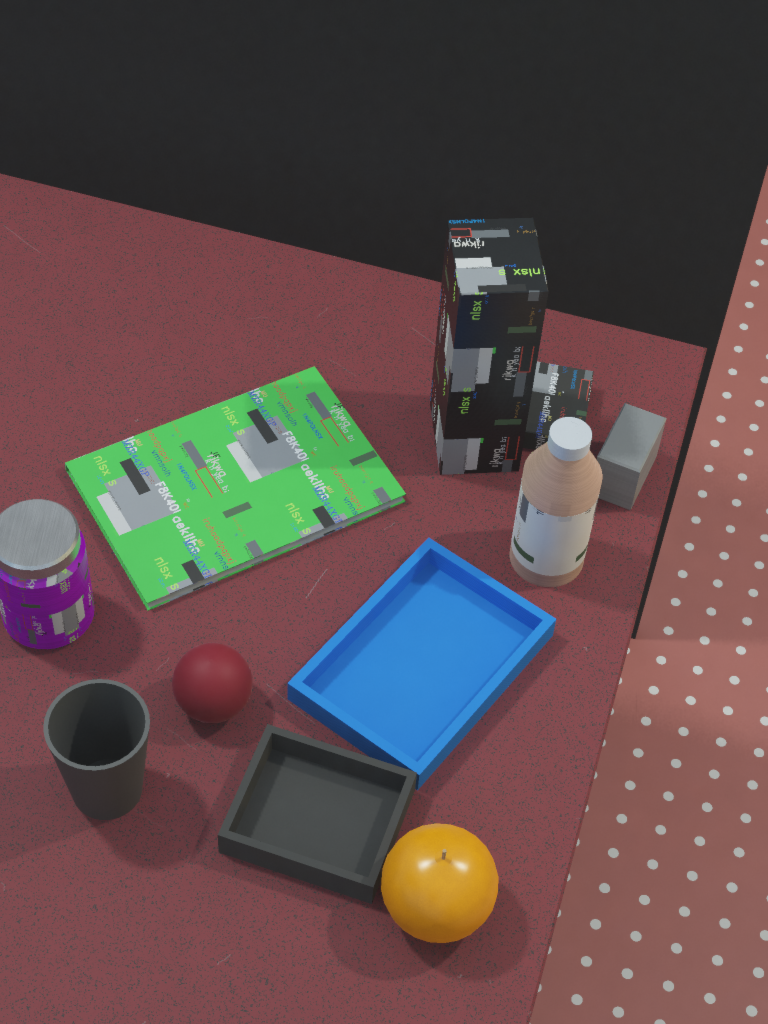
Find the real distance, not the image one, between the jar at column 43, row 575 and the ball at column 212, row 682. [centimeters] 14 centimetres
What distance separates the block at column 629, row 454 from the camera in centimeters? 138 centimetres
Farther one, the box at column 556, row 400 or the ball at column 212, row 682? the box
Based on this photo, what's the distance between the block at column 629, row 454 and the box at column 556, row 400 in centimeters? 10 centimetres
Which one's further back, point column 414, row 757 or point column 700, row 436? point column 700, row 436
